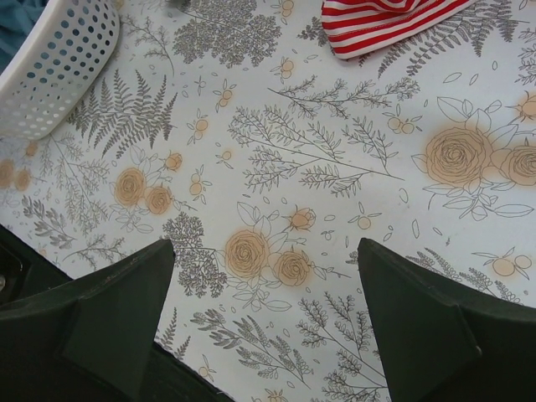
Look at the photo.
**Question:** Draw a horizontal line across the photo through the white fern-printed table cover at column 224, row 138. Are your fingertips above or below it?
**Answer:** The fingertips appear below the white fern-printed table cover at column 224, row 138 in the photo.

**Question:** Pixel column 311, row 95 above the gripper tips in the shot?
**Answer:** Yes.

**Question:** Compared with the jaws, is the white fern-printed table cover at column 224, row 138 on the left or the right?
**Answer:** Aligning the TCP with the white fern-printed table cover at column 224, row 138 requires a shift to the left.

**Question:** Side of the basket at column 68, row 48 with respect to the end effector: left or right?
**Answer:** To grasp the basket at column 68, row 48, the jaws have to slide left.

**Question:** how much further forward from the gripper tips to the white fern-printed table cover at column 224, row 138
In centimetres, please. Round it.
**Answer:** For the fingertips to be even with the white fern-printed table cover at column 224, row 138, the arm must advance 15 centimetres.

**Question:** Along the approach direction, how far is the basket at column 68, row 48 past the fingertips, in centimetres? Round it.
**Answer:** Along the gripper's pointing direction, the basket at column 68, row 48 lies ahead of the fingertips by 23 centimetres.

